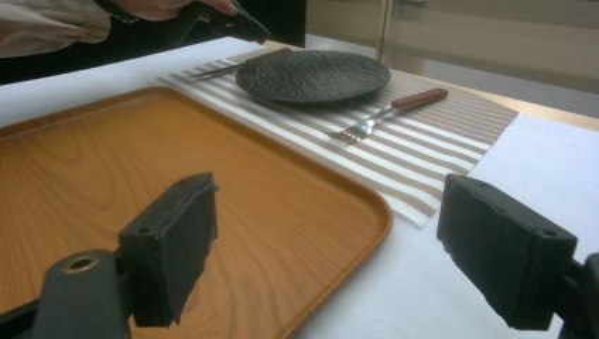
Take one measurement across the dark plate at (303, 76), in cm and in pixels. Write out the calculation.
Physical size ~ 20.4 cm
Edges: (236, 76), (389, 76)
Size in pixels = 389 - 236 = 153 px
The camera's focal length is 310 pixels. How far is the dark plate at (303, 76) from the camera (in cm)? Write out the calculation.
Depth = focal length * physical size / size in pixels = 310 * 20.4 / 153 = 41.3 cm
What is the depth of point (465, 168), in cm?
27.4
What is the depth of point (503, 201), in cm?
7.7
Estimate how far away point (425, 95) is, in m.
0.38
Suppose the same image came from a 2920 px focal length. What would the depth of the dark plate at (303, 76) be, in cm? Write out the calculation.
Depth = focal length * physical size / size in pixels = 2920 * 20.4 / 153 = 389.3 cm
